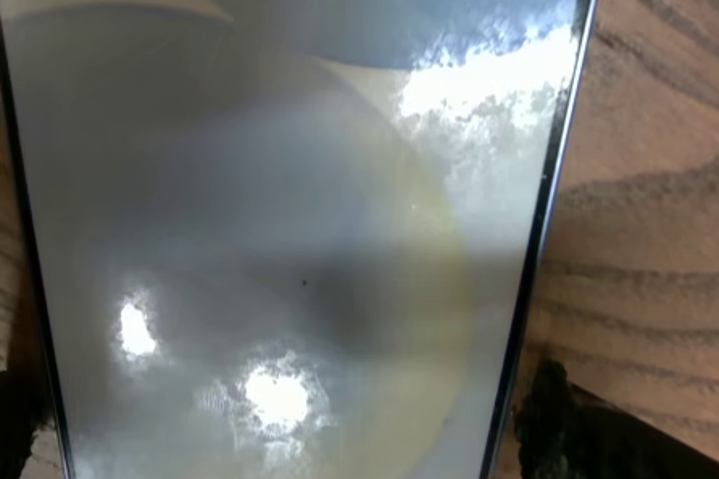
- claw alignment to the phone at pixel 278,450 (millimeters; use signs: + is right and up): (-1, -7)
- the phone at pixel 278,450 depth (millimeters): 93
